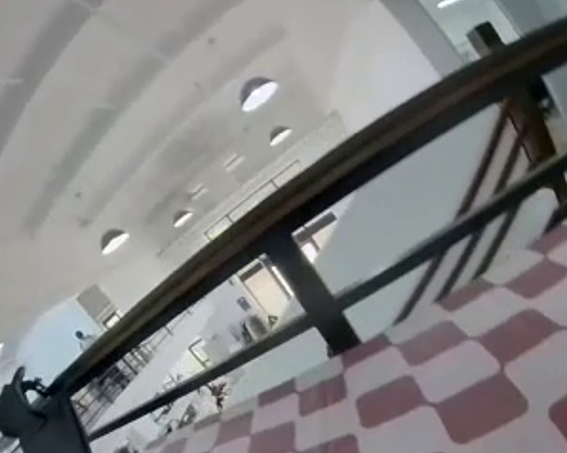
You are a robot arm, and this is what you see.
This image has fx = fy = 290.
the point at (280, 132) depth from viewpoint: 5550mm
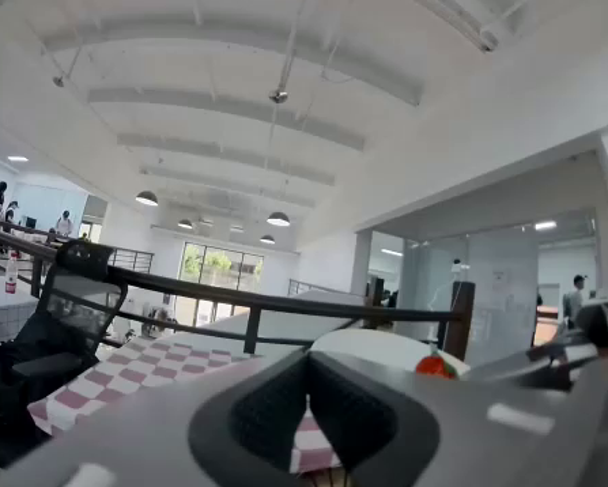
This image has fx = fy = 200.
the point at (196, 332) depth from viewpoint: 904mm
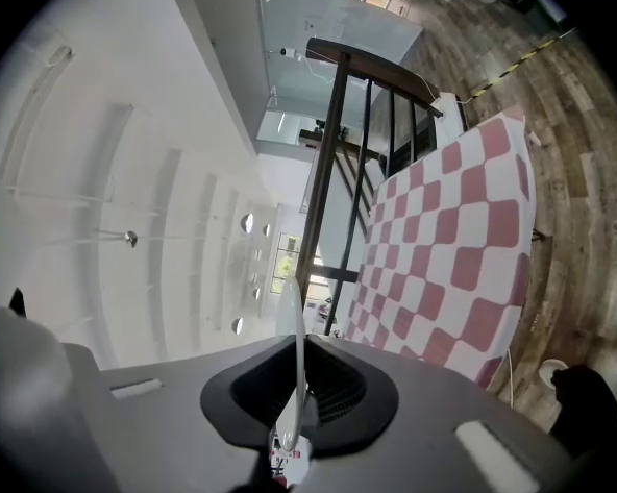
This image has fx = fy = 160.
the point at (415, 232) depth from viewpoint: 411mm
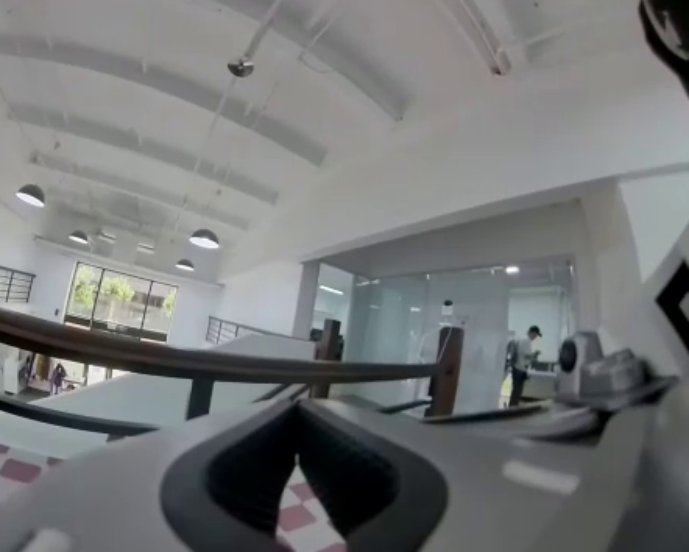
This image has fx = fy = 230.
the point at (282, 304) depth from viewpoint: 3801mm
